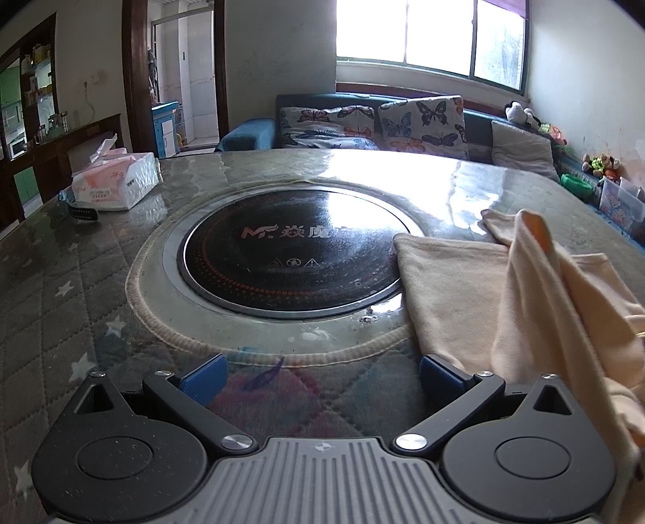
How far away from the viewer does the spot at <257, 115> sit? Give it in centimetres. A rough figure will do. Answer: 184 centimetres
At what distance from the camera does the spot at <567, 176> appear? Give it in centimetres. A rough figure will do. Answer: 156 centimetres
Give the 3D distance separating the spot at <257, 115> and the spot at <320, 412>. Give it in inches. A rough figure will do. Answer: 85 inches
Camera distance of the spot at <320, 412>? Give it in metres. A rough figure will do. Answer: 0.15 metres
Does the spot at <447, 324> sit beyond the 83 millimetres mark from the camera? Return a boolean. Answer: true
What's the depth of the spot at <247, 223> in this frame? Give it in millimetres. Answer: 310 millimetres
